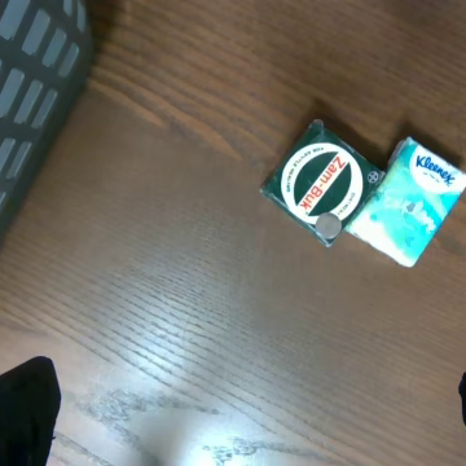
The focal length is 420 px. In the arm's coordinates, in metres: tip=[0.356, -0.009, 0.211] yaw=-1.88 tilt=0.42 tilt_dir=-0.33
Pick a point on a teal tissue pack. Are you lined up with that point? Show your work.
Teal tissue pack: pixel (398, 221)
Going straight down, the gripper lands at: (251, 269)
Error right in the image ≈ 0.098 m
Error up in the image ≈ 0.036 m
Image right, in the arm's axes = (cos(yaw), sin(yaw)) = (cos(-1.88), sin(-1.88)) = (-0.304, -0.953)
Image up, in the arm's axes = (-sin(yaw), cos(yaw)) = (0.953, -0.304)
Move = error right · image right + error up · image up = 0.098 · (-0.304, -0.953) + 0.036 · (0.953, -0.304) = (0.005, -0.104) m
Goal = tip + move = (0.356, -0.009) + (0.005, -0.104) = (0.361, -0.113) m
Distance to move = √(0.005² + (-0.104)²) = 0.104 m
Lined up (within 0.02 m)? 0.104 ≥ 0.02, so no
